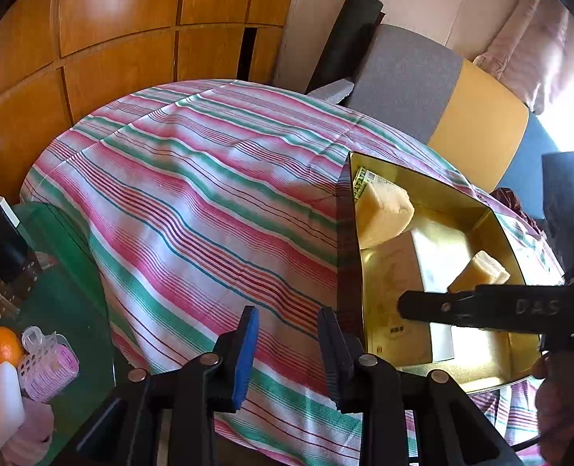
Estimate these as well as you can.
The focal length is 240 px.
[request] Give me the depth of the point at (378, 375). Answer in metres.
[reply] 0.06 m
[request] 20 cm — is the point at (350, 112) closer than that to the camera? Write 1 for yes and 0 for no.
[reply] 0
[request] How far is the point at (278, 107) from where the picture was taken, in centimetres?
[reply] 46 cm
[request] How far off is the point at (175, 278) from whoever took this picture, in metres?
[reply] 0.19 m
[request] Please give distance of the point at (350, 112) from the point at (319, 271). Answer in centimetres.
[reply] 41 cm
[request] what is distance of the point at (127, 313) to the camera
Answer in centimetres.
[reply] 15 cm
